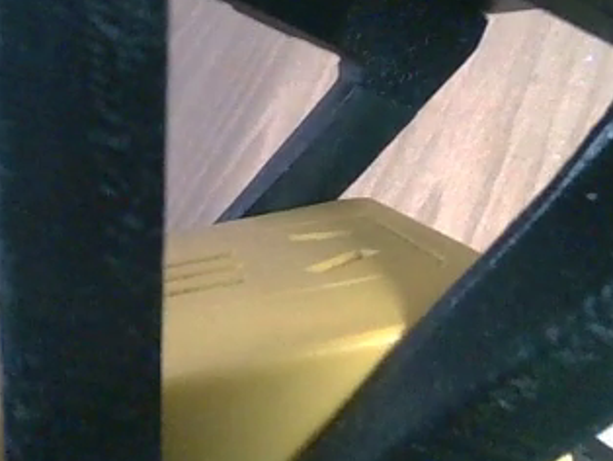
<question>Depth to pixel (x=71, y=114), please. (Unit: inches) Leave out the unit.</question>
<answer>1.4</answer>
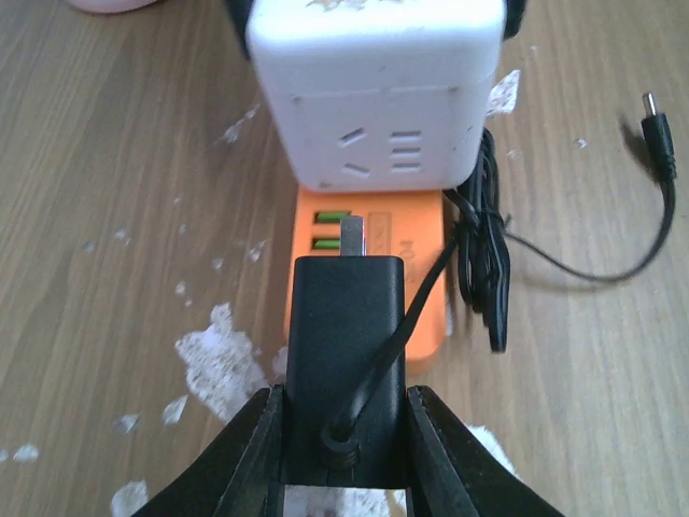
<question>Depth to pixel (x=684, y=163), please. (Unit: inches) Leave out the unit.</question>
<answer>6.5</answer>
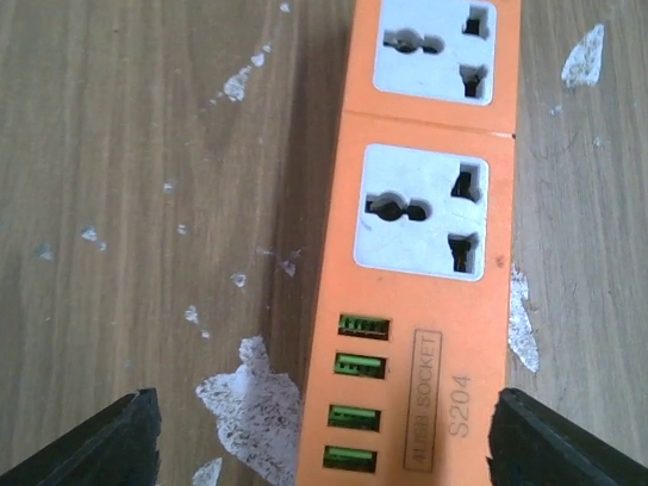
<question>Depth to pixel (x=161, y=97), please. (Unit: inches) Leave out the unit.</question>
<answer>6.3</answer>
